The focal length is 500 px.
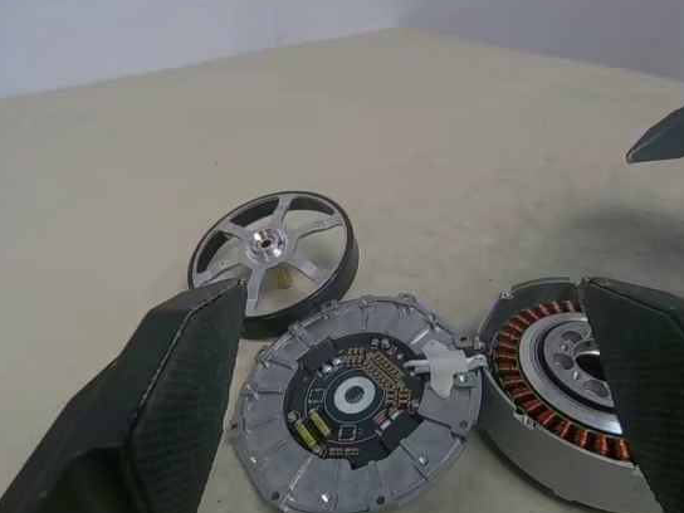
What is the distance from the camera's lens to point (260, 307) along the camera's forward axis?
21.9 centimetres

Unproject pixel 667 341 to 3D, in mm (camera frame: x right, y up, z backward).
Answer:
(49, -13, -72)

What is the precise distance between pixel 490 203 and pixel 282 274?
14.5cm

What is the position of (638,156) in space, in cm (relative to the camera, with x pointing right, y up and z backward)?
(14.4, 4.9, -23.2)

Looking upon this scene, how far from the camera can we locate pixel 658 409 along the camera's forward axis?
74 mm

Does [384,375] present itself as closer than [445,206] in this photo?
Yes

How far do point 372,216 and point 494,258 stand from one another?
2.96 inches

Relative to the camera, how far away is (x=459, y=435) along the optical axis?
0.156 meters

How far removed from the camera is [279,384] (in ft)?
0.603

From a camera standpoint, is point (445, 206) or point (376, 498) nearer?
point (376, 498)

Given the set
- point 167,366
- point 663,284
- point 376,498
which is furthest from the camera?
point 663,284

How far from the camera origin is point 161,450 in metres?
0.065

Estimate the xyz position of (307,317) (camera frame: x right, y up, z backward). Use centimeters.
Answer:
(-1.4, -2.5, -20.4)

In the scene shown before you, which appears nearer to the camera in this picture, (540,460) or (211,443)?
(211,443)

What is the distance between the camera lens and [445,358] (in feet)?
0.570

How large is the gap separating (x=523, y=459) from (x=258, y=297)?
0.405 ft

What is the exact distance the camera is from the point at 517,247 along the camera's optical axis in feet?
0.851

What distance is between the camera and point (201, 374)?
0.078 m

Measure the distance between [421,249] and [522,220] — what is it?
6.7 cm

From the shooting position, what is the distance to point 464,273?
24.3 centimetres

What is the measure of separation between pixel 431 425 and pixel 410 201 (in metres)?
0.170

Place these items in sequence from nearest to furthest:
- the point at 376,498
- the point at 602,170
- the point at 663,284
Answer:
the point at 376,498, the point at 663,284, the point at 602,170

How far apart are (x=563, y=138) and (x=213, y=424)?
1.215 feet
